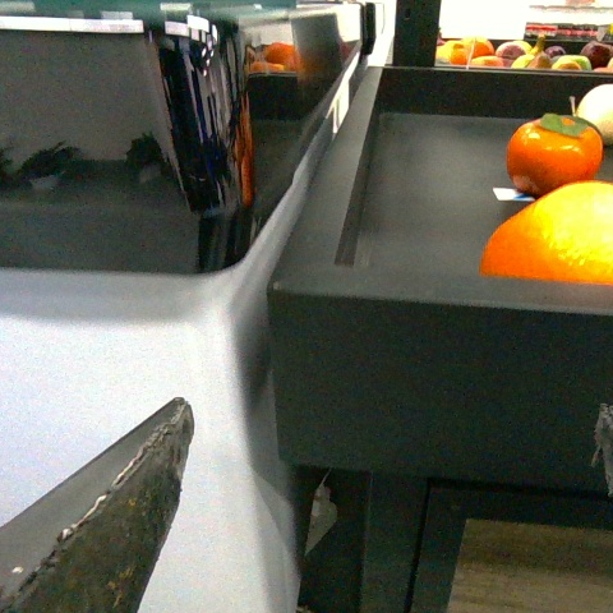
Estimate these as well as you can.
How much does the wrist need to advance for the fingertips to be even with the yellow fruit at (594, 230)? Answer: around 4.5 inches
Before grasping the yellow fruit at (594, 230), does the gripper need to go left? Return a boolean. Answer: false
